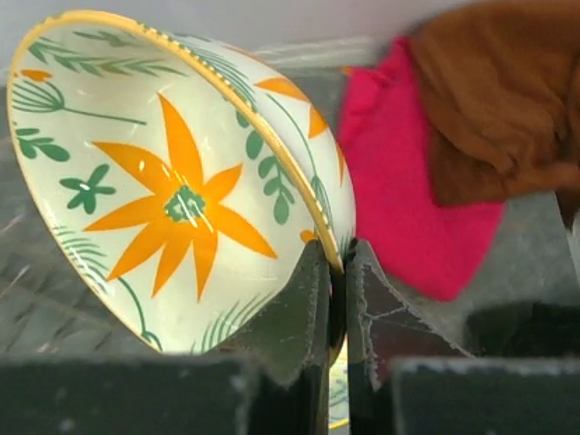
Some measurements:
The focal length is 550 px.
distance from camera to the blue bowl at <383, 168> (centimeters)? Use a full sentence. This photo doesn't show any blue bowl.
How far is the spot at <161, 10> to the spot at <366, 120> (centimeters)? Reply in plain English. Straight-line distance, the spot at <161, 10> to the spot at <366, 120>: 19.2 cm.
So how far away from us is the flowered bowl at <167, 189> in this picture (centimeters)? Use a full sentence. The flowered bowl at <167, 189> sits 20.1 cm from the camera.
